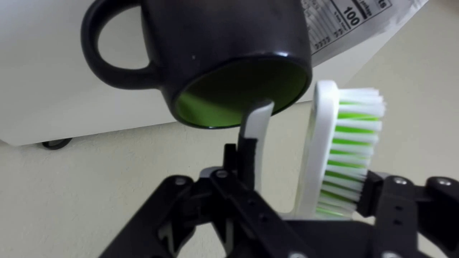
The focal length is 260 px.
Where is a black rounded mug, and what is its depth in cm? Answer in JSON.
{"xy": [226, 32], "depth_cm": 12.8}
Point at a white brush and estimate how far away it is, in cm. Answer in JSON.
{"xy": [331, 154], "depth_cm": 12.9}
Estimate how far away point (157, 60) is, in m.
0.149
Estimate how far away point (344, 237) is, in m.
0.087
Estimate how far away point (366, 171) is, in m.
0.126
